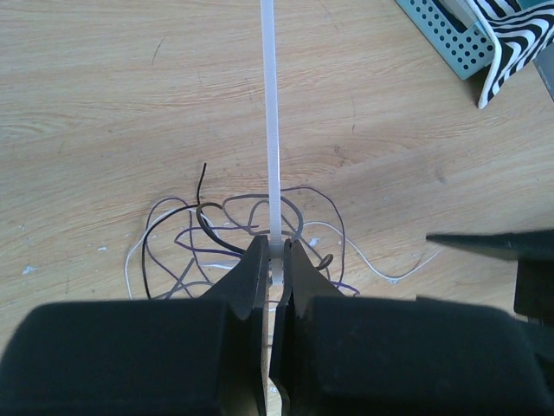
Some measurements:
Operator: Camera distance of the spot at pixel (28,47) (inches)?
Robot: 14.8 inches
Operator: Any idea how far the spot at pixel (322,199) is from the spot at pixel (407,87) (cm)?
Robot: 23.7 centimetres
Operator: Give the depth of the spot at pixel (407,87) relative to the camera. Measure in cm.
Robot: 51.0 centimetres
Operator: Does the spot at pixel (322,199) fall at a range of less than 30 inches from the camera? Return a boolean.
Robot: true
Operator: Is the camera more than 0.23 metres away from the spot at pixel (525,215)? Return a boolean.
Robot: true
